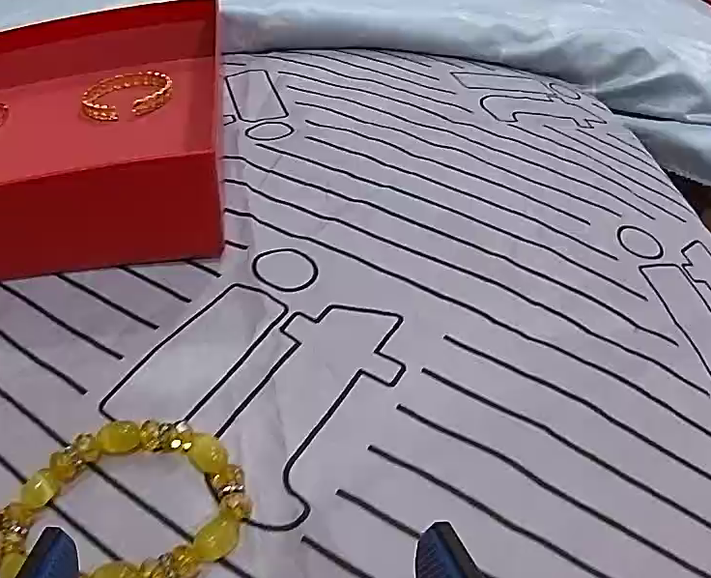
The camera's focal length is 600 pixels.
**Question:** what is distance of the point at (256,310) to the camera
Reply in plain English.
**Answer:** About 8.9 inches from the camera.

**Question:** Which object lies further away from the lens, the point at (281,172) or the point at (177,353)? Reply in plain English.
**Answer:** Probably the point at (281,172).

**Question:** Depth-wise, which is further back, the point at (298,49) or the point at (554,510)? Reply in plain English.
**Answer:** Probably the point at (298,49).

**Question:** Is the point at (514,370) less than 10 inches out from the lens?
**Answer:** yes

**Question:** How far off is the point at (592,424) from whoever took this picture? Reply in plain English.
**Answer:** Depth: 7.8 inches.

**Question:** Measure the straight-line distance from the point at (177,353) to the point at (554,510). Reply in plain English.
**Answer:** Just about 5.5 inches.

